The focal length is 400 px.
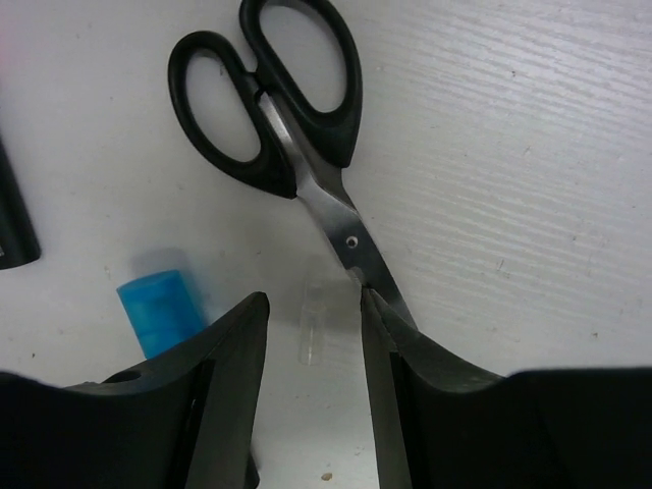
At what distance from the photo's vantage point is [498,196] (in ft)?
0.455

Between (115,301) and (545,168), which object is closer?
(545,168)

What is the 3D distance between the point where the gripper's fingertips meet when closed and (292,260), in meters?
0.017

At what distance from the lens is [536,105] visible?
12.9 cm

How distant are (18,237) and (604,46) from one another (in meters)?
0.218

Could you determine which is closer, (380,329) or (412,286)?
(380,329)

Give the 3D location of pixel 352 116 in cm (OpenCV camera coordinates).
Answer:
(0.8, -4.3, 13.1)

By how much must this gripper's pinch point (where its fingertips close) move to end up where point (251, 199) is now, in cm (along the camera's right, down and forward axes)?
(-2.3, -3.7, 0.0)

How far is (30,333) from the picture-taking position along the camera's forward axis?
17.8 cm

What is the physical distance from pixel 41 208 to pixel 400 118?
145 millimetres

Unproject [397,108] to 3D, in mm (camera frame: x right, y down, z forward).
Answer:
(23, -47, 135)

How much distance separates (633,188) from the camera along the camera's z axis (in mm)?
133

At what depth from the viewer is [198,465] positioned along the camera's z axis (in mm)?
69

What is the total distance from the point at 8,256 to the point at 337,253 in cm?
12.9

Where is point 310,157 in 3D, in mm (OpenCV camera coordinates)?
(-6, -31, 138)

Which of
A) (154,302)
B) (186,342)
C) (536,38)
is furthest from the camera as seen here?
(154,302)

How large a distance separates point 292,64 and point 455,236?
8.2cm

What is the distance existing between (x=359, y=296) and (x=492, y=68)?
0.091 m

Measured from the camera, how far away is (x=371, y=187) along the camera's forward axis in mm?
143

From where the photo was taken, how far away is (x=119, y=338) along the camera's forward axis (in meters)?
0.173

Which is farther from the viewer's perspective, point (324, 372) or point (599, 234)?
point (324, 372)

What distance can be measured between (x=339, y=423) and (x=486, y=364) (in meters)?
0.066

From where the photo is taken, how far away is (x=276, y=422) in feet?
0.577

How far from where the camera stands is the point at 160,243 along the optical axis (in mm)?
159

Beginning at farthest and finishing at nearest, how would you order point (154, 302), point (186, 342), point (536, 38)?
1. point (154, 302)
2. point (536, 38)
3. point (186, 342)

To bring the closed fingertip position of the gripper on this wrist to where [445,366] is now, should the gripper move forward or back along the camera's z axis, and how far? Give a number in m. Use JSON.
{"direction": "back", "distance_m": 0.071}

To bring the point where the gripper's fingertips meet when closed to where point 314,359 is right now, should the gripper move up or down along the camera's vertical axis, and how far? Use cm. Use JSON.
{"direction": "down", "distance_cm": 2.7}
